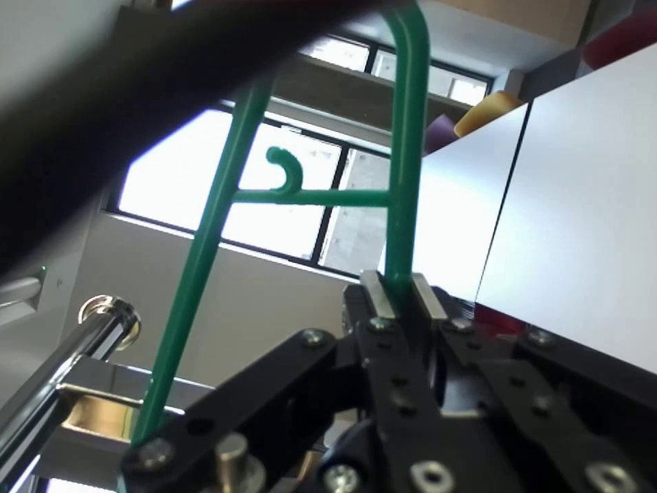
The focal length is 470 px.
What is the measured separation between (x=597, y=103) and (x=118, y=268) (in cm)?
303.5

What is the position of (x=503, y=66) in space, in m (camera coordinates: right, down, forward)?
(1.284, -1.333, 3.541)

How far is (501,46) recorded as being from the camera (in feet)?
10.679

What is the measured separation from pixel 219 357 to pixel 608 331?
2.819 meters

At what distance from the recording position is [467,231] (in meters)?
1.953

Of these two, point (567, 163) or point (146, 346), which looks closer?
point (567, 163)

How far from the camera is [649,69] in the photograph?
1174 mm

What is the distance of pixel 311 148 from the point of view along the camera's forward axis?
3.655 metres

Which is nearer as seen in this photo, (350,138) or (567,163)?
(567,163)

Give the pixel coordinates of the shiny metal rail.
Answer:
[29, 399]

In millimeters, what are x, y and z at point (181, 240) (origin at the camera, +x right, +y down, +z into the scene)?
(-1077, -43, 3355)

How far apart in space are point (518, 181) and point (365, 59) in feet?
7.864

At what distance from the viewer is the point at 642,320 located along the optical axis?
0.990m

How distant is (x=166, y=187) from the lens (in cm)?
348.8

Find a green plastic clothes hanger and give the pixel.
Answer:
(407, 150)

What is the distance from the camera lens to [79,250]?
225.2 centimetres

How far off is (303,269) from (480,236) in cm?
185.9

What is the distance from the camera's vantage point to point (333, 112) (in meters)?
3.305

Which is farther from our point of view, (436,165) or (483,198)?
(436,165)
